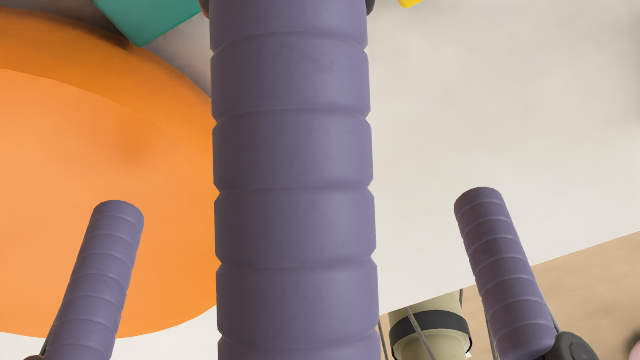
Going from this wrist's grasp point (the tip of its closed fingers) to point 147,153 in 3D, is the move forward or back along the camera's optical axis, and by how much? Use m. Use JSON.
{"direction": "forward", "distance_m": 0.031}

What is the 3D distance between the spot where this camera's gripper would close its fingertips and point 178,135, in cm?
4.9

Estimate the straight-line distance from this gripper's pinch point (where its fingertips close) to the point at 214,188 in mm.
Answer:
57

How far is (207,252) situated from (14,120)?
0.253 ft

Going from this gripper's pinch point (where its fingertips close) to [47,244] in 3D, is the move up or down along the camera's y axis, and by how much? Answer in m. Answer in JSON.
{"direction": "down", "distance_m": 0.036}

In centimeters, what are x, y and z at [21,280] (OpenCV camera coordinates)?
(-11.2, 3.8, 20.3)

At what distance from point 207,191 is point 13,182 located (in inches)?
2.30

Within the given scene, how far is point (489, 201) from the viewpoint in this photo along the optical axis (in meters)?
0.145

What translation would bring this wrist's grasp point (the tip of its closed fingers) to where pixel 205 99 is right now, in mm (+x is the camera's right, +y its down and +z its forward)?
(-33, -14, 52)

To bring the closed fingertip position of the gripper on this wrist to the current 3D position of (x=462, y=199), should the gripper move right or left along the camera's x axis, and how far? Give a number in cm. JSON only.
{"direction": "right", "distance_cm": 4.5}

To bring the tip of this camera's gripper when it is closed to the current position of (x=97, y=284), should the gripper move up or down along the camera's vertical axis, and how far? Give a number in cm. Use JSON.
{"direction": "down", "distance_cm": 3.8}

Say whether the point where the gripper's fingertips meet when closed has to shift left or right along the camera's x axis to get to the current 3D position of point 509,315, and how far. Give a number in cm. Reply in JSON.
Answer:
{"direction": "right", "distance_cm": 4.9}

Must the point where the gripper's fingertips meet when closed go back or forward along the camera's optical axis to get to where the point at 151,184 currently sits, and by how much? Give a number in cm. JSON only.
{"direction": "forward", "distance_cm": 3.8}

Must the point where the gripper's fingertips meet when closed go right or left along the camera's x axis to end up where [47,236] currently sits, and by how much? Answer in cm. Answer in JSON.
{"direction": "left", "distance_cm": 8.8}

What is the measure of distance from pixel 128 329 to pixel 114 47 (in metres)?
0.129

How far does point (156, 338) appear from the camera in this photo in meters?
0.311

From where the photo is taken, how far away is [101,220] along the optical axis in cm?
14.0

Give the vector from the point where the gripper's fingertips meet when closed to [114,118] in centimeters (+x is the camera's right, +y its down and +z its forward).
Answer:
(-5.3, -0.4, 2.3)

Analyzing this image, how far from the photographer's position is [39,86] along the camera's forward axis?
0.479 ft

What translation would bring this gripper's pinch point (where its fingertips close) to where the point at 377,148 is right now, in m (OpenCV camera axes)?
(0.028, 0.001, 0.079)
